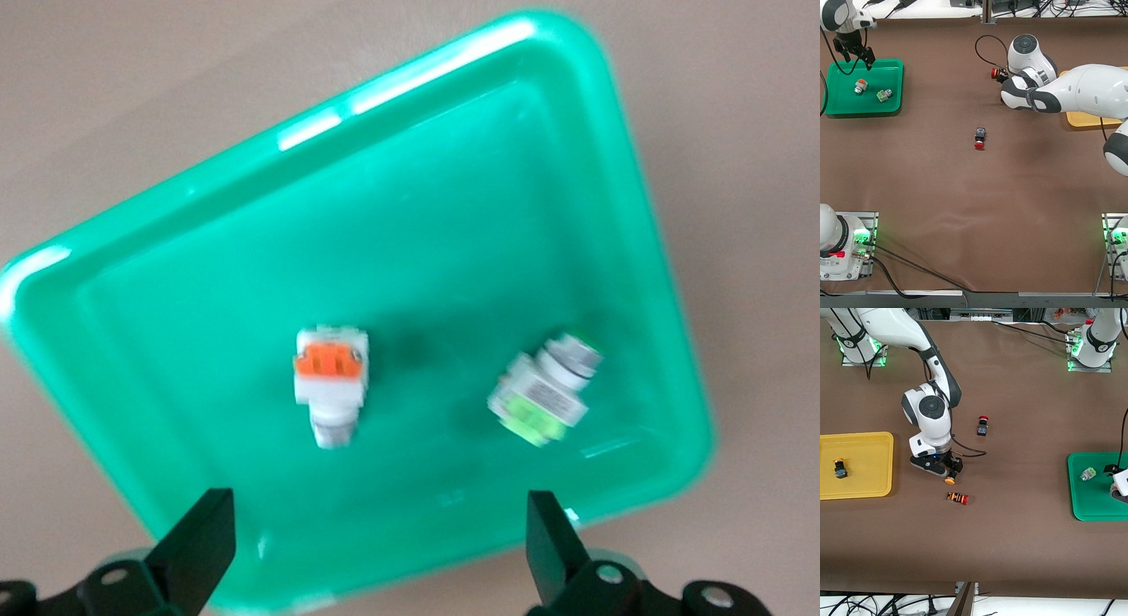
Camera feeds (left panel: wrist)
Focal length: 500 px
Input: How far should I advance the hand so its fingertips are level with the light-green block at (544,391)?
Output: approximately 9.8 cm
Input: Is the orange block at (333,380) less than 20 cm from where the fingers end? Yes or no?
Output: yes
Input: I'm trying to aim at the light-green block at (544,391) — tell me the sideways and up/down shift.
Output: right 7.8 cm; up 1.3 cm
